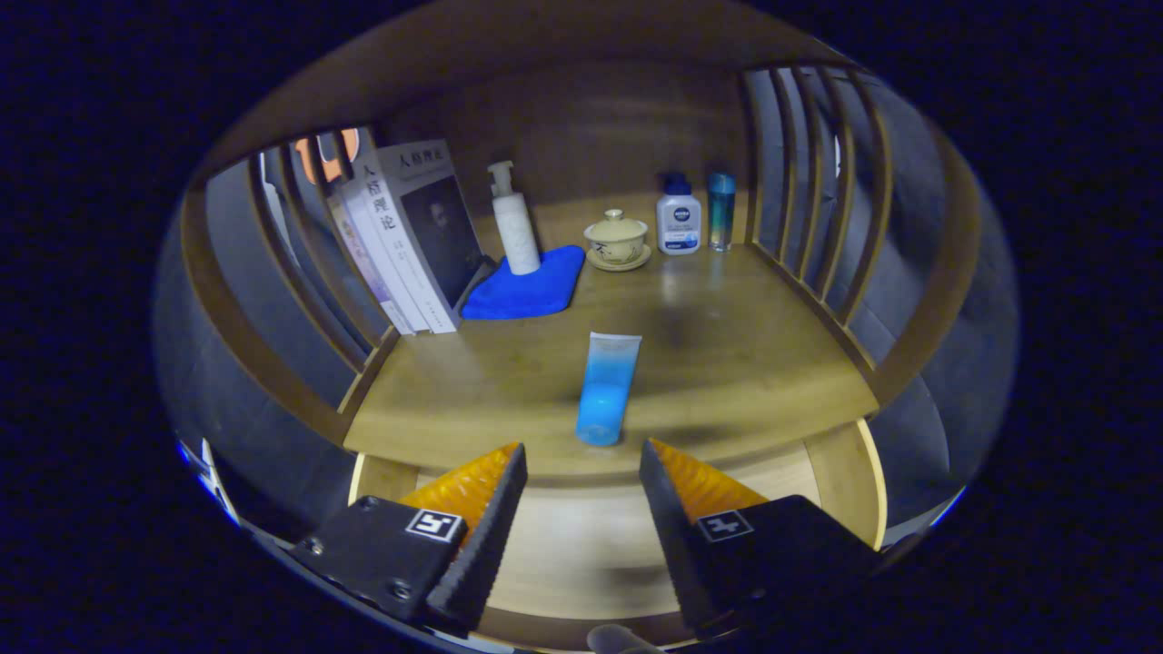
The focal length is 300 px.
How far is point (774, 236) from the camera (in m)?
0.332
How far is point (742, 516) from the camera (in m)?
0.065
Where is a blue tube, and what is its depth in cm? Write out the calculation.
Pixel: (607, 389)
Edges: (583, 385), (629, 392)
Size in pixels = √((629 - 583)² + (392 - 385)²) = 47 px
Real size ≈ 3.5 cm
Distance from the camera = focal length · real size / size in pixels = 300 · 3.5 / 47 = 22.3 cm
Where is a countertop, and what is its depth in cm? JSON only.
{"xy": [745, 363], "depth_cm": 24.4}
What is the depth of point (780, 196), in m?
0.283
